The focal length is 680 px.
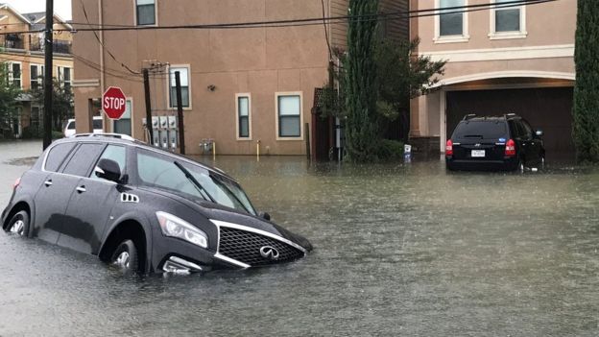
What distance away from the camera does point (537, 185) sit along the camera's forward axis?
15.4 meters

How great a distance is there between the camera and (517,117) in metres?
19.8

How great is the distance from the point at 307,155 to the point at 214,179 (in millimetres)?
19193

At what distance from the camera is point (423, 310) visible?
580 centimetres

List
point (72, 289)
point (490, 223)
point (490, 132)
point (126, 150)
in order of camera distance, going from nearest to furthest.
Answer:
point (72, 289)
point (126, 150)
point (490, 223)
point (490, 132)

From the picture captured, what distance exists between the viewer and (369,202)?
1338 cm

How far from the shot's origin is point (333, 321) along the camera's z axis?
5508mm

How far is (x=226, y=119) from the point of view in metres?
30.2

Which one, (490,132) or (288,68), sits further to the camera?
(288,68)

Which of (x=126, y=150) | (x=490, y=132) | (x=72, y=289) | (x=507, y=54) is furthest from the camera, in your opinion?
(x=507, y=54)

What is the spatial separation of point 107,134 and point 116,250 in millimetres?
1788

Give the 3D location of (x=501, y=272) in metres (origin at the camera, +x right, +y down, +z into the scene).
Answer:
(2.15, 1.10, 7.25)

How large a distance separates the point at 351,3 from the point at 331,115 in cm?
463

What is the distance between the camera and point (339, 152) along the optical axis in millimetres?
26953

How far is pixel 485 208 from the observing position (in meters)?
12.0

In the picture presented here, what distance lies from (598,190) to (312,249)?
845cm

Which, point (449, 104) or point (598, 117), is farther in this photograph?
point (449, 104)

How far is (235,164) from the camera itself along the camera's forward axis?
2448cm

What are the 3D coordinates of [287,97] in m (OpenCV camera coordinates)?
(-0.51, -3.01, 28.91)

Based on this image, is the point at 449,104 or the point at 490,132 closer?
the point at 490,132

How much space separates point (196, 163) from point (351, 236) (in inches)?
103

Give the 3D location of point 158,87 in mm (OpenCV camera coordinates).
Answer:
(-6480, -3716, 31438)

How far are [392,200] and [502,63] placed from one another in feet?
46.3
